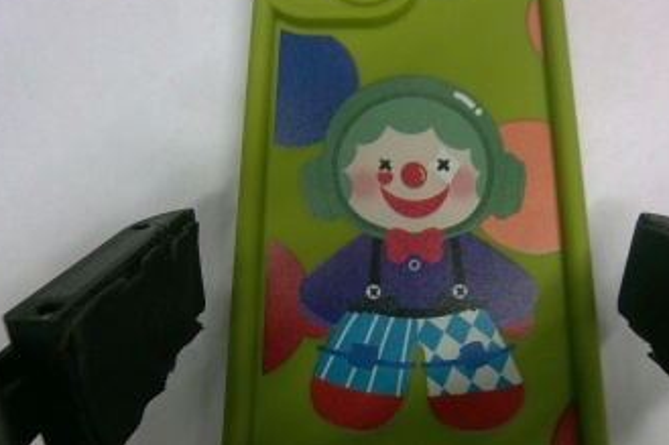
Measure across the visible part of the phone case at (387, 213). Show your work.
Real size ≈ 7.5 cm
Edge pixels: (238, 213), (584, 213)
Size in the image = 584 - 238 = 346 px
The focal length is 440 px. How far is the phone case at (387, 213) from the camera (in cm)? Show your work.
Distance from the camera = focal length * real size / size in the image = 440 * 7.5 / 346 = 9.5 cm
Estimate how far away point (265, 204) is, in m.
0.098
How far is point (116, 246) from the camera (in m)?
0.071
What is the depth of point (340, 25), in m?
0.107
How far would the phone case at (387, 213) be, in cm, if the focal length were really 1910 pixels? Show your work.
Distance from the camera = focal length * real size / size in the image = 1910 * 7.5 / 346 = 41.4 cm
